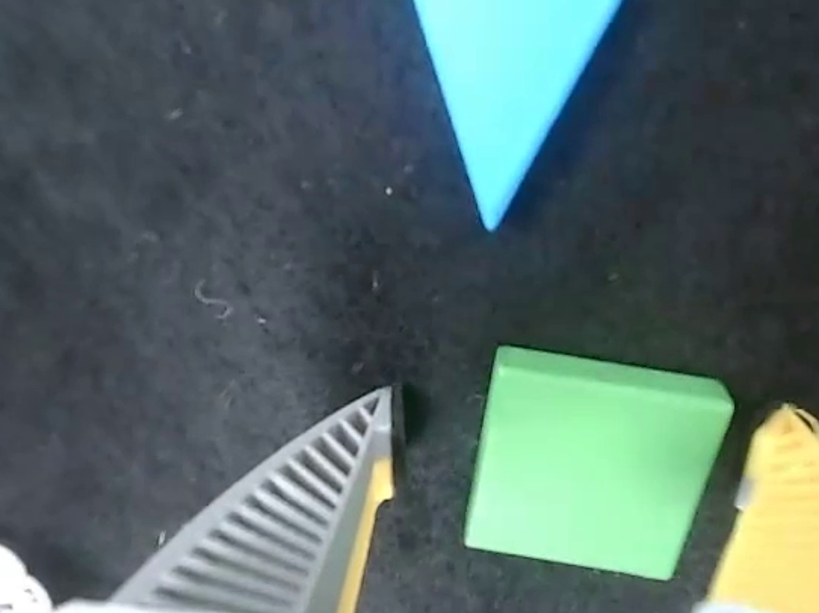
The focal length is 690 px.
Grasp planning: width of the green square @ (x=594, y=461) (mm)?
Approximately 34 mm.

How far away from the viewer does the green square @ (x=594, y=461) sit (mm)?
Approximately 104 mm.

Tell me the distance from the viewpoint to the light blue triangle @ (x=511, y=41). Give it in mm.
Approximately 82 mm.

